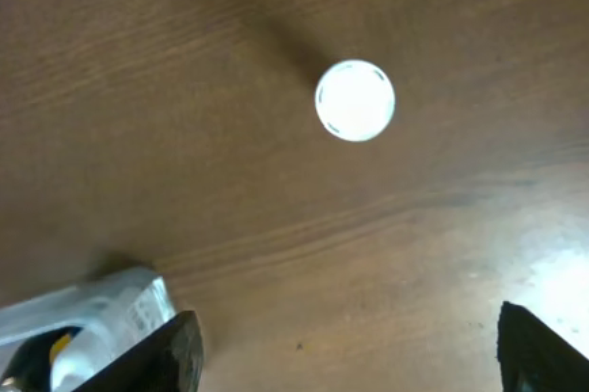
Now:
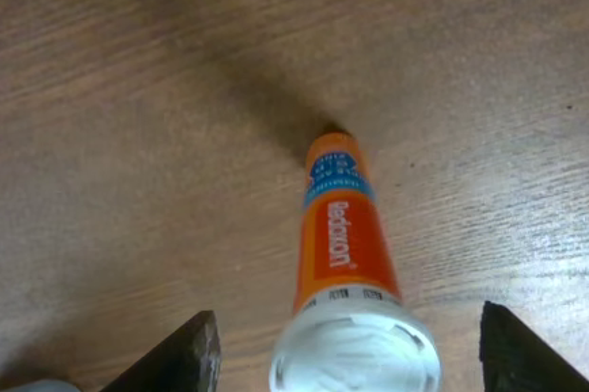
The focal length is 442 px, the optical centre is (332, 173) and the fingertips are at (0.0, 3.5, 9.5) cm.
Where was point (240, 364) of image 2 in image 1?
[277, 258]
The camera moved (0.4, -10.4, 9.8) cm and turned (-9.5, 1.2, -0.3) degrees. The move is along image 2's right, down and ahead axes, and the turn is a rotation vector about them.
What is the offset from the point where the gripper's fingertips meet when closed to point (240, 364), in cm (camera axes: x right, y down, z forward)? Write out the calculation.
Same point in image 1: (277, 258)
Lens distortion: small
Without the rotation = (277, 258) rotated by (9.5, -1.2, 0.3) degrees = (268, 184)
Disparity in y = 184 − 364 = -180 px
Pixels from centre = 184 − 173 = 11 px
Depth = (focal length × move down − pixels from centre × move ahead) ÷ disparity = (442 × (-10.4) − 11 × 9.8) ÷ (-180) = (-4596.8 − 107.8) ÷ (-180) = -4704.6 ÷ (-180) = 26.1 cm
Right of the camera = (x − centre x) × depth ÷ focal length = (240 − 332) × 26.1 ÷ 442 = -5.4 cm
Down from the camera = (y − centre y) × depth ÷ focal length = (364 − 173) × 26.1 ÷ 442 = 11.3 cm
Offset = (right, down, depth) − fingertips = (-5.4, 11.3, 26.1) − (0.0, 3.5, 9.5) = (-5.4, 7.8, 16.6) cm
Between the fingers? no
